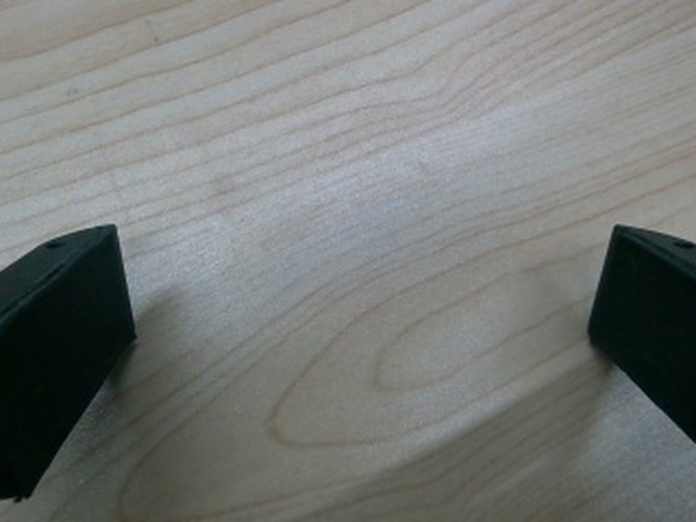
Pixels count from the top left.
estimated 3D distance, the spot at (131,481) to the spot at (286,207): 62 mm.
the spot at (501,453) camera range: 90 mm.
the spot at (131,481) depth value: 85 mm.
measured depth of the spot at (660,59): 127 mm.
